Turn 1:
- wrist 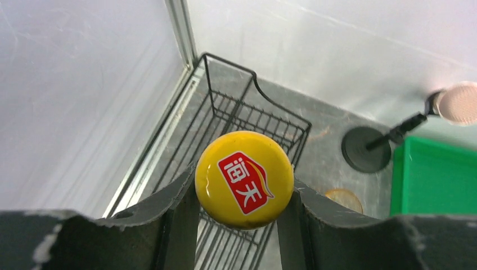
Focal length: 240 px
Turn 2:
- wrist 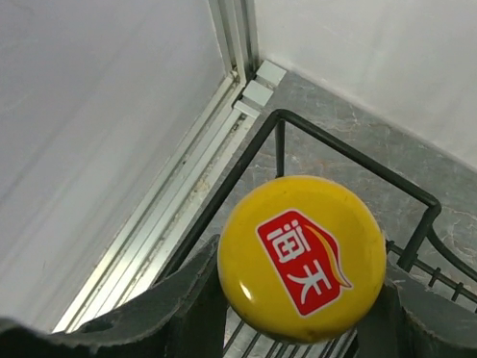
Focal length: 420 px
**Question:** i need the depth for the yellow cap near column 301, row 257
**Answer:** around 9.3 cm

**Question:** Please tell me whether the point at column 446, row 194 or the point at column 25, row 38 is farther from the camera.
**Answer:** the point at column 446, row 194

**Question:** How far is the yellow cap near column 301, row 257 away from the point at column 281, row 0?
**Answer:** around 33.8 cm

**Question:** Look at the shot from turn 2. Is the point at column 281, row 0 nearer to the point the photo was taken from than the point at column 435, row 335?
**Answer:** no

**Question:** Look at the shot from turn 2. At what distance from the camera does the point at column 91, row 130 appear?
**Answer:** around 33.8 cm

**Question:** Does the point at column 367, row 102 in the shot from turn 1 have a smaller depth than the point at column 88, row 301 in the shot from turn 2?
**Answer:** no

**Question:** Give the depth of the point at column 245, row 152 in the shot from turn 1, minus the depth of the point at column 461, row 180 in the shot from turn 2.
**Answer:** -32.7 cm

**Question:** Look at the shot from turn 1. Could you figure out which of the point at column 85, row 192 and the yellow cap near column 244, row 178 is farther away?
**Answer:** the point at column 85, row 192

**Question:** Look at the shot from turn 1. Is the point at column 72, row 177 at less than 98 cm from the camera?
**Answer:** yes

